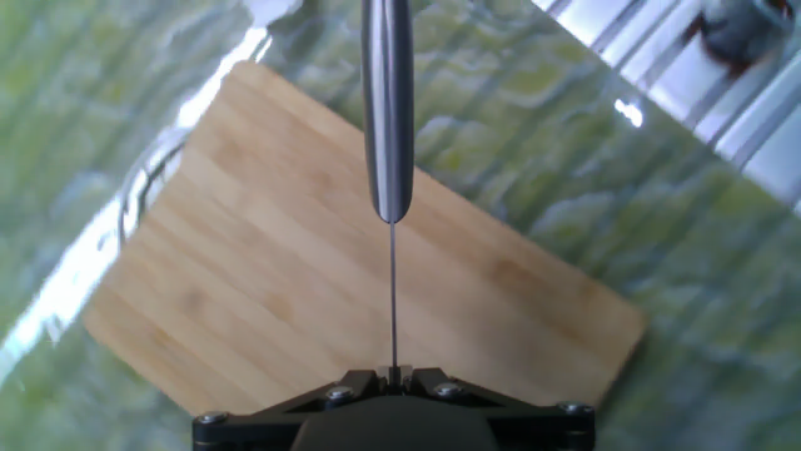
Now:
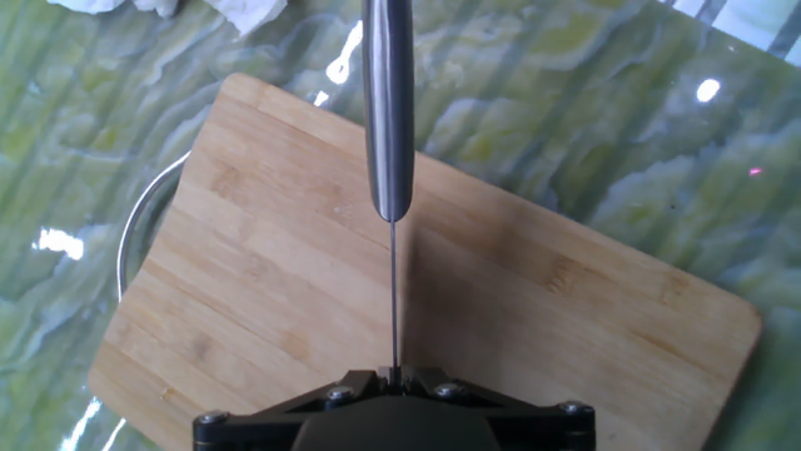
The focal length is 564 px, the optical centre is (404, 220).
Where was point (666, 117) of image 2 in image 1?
[599, 159]
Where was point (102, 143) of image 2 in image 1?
[106, 96]
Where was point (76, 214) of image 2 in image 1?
[76, 161]
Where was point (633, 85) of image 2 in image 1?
[579, 129]
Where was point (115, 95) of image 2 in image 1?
[122, 56]
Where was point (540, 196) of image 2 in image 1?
[493, 207]
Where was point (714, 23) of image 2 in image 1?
[649, 91]
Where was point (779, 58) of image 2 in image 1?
[690, 128]
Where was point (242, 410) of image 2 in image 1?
[225, 352]
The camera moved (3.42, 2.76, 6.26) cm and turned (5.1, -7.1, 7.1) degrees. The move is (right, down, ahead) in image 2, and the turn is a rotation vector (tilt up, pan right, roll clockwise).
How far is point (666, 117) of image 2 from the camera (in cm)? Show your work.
In image 1: (599, 159)
Lens distortion: small
Without the rotation = (599, 159) rotated by (-5.1, 7.1, -7.1) degrees = (673, 178)
Shift in y = 178 - 117 = 61 px
Pixels from centre = 178 - 220 = -42 px
Depth = (focal length * move down - pixels from centre * move ahead) / shift = (564 * 2.76 - (-42) * 6.26) / 61 = (1556.64 - (-262.92)) / 61 = 1819.56 / 61 = 29.8 cm
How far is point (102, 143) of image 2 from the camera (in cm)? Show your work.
In image 1: (106, 96)
Lens distortion: small
Without the rotation = (106, 96) rotated by (-5.1, 7.1, -7.1) degrees = (184, 184)
Shift in x = 184 - 102 = 82 px
Pixels from centre = 184 - 404 = -220 px
Depth = (focal length * move right - pixels from centre * move ahead) / shift = (564 * 3.42 - (-220) * 6.26) / 82 = (1928.88 - (-1377.2)) / 82 = 3306.08 / 82 = 40.3 cm
